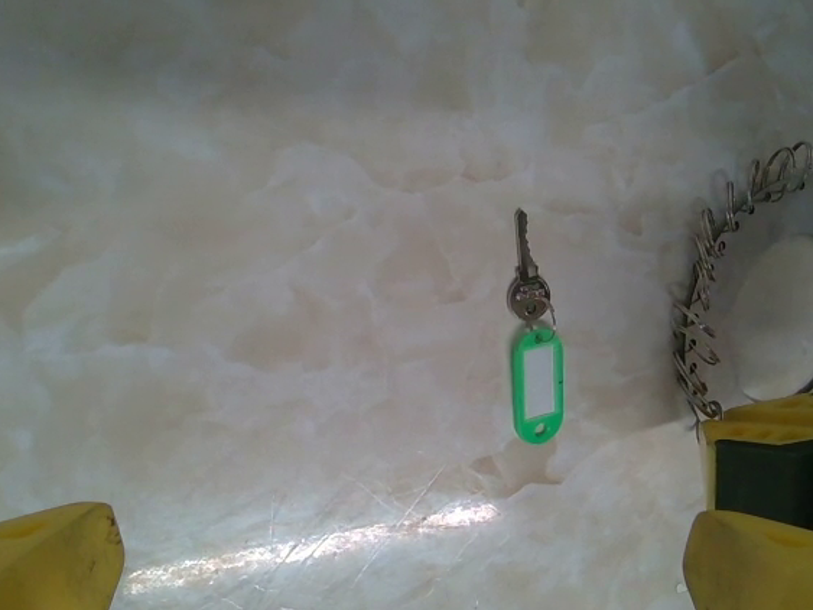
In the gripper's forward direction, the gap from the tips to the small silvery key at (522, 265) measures 0.139 m.
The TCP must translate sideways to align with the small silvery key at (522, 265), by 0.046 m to the right.
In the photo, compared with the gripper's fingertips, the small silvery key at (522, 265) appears higher.
